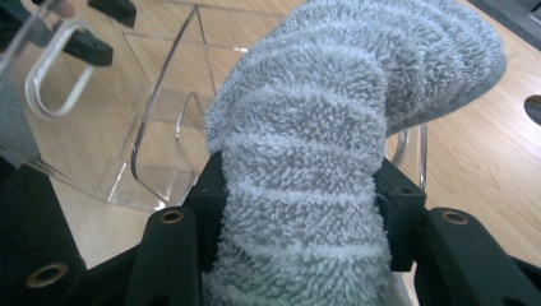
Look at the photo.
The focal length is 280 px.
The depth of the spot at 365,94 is 74 millimeters.
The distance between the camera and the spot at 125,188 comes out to 282 millimeters.
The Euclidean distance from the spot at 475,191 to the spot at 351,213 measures 298 millimeters.
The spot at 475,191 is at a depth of 291 millimeters.
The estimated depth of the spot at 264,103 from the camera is 75 millimeters.
